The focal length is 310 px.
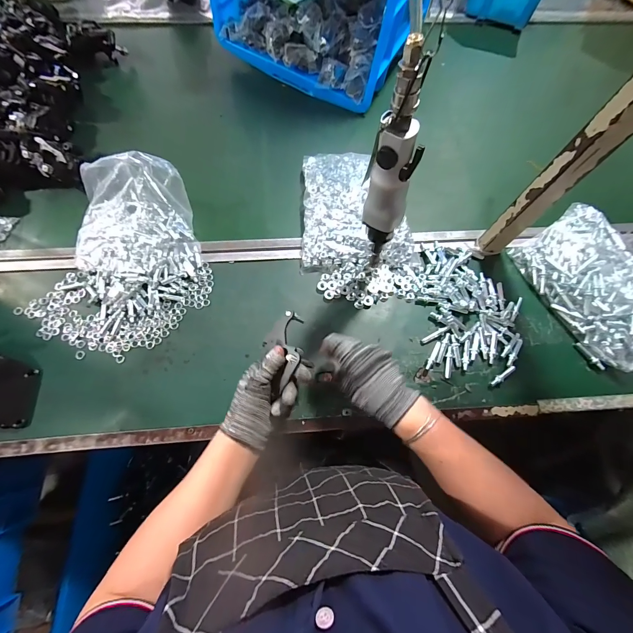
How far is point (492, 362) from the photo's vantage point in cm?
48.6

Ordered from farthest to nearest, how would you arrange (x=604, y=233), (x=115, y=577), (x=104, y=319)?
(x=604, y=233), (x=104, y=319), (x=115, y=577)

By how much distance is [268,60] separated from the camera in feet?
2.19

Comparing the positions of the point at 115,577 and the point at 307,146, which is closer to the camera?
the point at 115,577

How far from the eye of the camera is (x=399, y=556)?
22.4 cm

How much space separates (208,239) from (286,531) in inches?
18.40

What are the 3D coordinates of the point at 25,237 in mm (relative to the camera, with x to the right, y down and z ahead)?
(-521, -142, 549)

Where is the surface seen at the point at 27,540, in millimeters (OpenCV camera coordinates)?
(-712, 552, 755)

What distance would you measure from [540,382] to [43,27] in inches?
47.65

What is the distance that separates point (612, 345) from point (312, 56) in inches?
30.60

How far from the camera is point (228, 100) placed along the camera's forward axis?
0.67 meters

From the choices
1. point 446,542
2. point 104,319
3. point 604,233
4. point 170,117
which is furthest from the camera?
point 170,117

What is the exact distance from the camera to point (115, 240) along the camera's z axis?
50.5 centimetres

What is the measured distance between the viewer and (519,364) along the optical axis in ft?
1.60

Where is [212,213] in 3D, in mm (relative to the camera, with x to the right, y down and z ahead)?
(-194, -192, 571)

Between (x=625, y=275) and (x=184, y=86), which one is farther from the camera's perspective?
(x=184, y=86)

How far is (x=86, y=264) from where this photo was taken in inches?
19.80

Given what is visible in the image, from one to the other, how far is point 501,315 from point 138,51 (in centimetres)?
97.2

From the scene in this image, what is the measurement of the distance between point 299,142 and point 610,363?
678 millimetres

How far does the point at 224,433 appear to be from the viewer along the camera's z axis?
1.222ft

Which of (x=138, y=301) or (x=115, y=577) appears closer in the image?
(x=115, y=577)

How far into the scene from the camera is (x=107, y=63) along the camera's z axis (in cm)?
69.2

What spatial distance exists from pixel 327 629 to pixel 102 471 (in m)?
0.89
